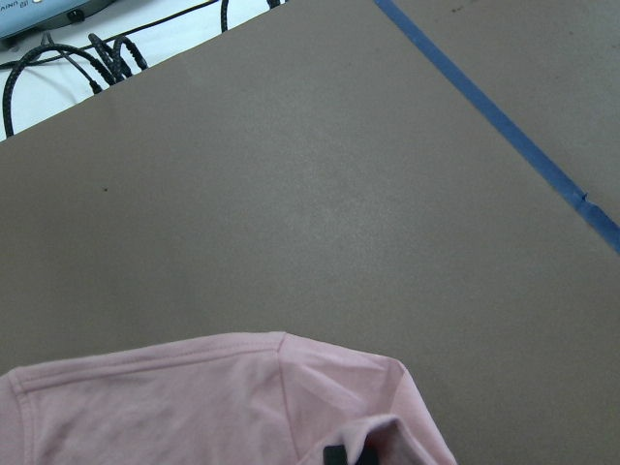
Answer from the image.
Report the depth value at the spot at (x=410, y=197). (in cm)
About 24.1 cm from the camera.
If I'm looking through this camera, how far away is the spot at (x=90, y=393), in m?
It's about 0.212 m away.
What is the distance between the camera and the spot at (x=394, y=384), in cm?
It's about 19.5 cm away.
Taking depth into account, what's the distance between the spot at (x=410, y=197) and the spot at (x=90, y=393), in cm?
Roughly 18.7 cm in a straight line.
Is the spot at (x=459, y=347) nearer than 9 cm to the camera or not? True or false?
False
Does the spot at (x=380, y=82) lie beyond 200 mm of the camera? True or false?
True
